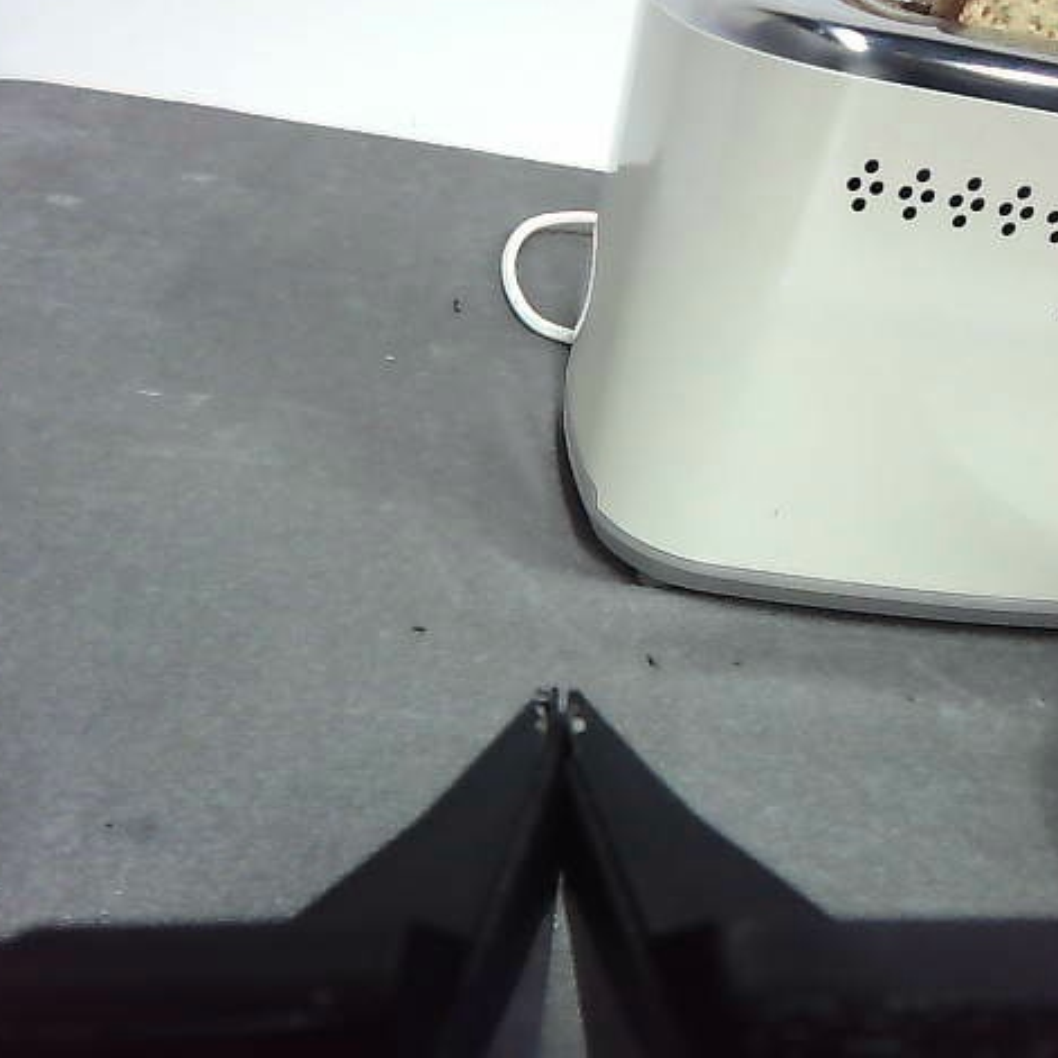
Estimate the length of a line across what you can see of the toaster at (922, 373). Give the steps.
True size ≈ 17.8 cm
Endpoints: (897, 611), (960, 28)
Size in the image = sqrt((960 - 897)^2 + (611 - 28)^2) = 586 px
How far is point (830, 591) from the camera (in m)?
0.337
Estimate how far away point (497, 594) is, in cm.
33.6
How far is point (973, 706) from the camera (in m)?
0.327
